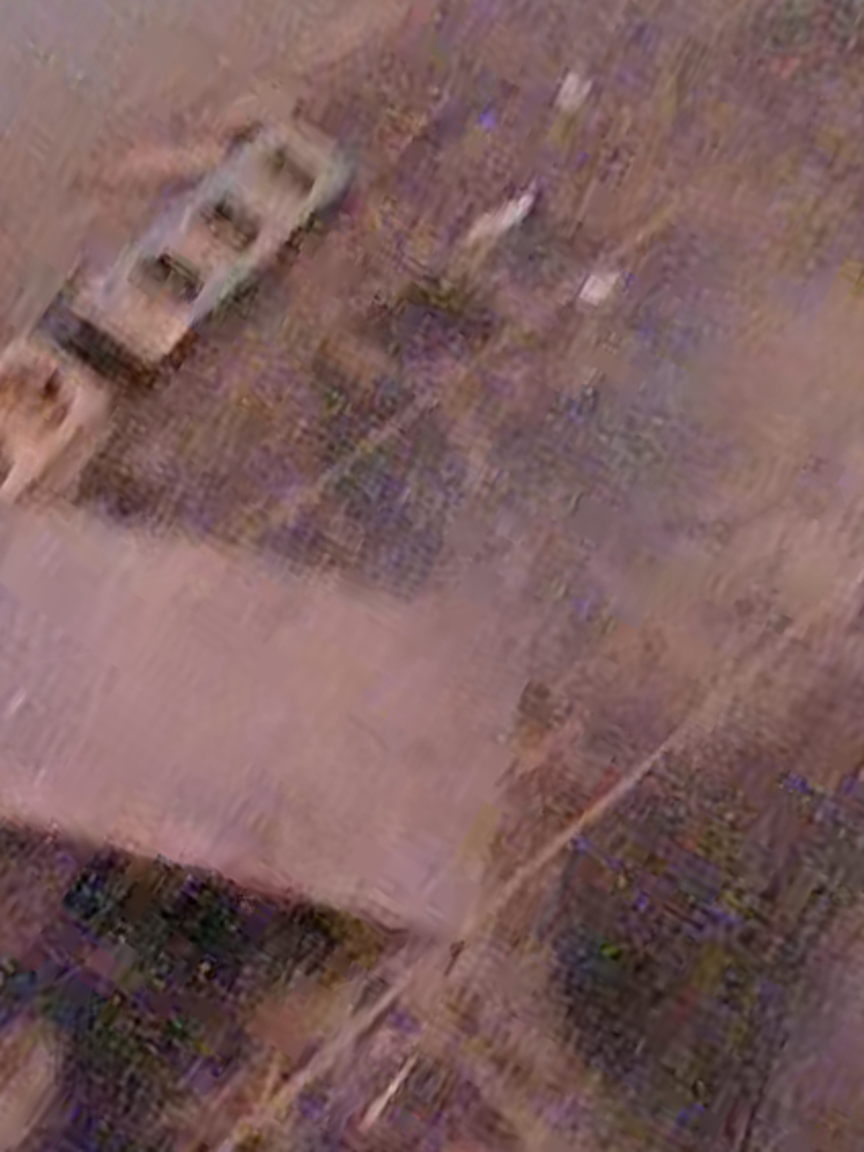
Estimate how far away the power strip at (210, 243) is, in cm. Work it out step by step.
Opposite edges: (97, 334), (327, 136)
Physical size ≈ 15.3 cm
Size in the image = sqrt((327 - 97)^2 + (334 - 136)^2) = 303 px
Focal length ≈ 1380 px
Depth = focal length * physical size / size in the image = 1380 * 15.3 / 303 = 69.7 cm
